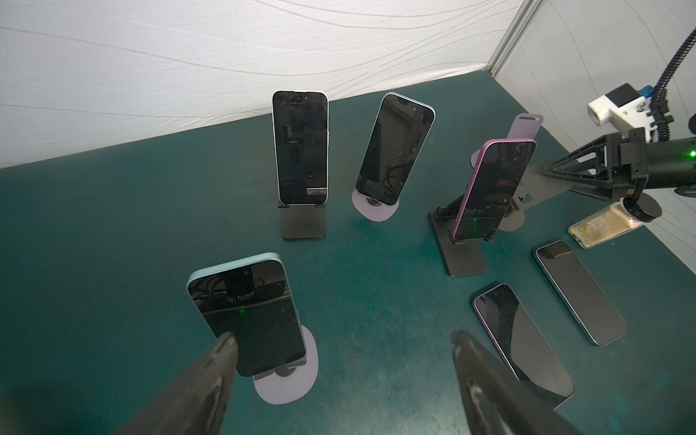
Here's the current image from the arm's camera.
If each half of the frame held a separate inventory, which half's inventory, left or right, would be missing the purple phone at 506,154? left
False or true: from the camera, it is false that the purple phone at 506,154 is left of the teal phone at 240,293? true
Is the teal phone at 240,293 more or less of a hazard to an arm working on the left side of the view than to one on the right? more
